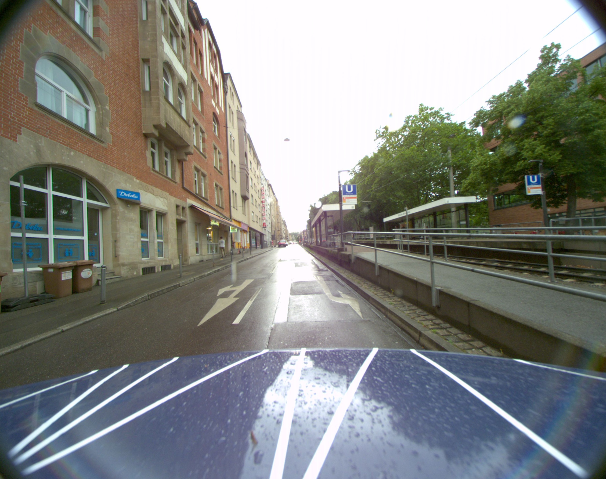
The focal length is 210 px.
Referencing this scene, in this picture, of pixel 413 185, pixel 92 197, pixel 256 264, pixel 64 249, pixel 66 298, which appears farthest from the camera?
pixel 413 185

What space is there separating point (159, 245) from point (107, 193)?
3.96 metres

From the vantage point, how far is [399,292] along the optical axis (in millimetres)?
4551

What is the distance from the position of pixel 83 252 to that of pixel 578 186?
88.2 ft

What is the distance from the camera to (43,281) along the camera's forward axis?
5423 millimetres

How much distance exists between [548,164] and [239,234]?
2673 cm

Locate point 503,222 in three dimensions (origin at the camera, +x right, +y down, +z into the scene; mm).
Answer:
(27019, -2654, 28917)

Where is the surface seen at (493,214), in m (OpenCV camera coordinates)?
(26.83, -3.83, 30.17)

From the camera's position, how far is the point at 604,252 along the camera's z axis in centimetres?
770

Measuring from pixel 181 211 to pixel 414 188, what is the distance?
30.1m

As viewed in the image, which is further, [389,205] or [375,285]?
[389,205]

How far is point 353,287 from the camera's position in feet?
21.5

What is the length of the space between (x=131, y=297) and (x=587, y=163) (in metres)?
24.1

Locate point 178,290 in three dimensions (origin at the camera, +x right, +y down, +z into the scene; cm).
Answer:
(-437, 167, 736)

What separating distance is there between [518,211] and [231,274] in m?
35.0

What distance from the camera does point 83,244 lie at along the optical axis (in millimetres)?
6978

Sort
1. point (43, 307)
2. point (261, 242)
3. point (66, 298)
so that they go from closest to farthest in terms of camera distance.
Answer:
1. point (43, 307)
2. point (66, 298)
3. point (261, 242)

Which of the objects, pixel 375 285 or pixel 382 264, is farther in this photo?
pixel 382 264

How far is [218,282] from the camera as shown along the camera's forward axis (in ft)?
29.8

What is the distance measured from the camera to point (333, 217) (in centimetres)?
1776

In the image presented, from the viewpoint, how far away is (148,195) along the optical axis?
9.90 m

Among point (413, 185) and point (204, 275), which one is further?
point (413, 185)

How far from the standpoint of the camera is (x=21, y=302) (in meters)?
5.12
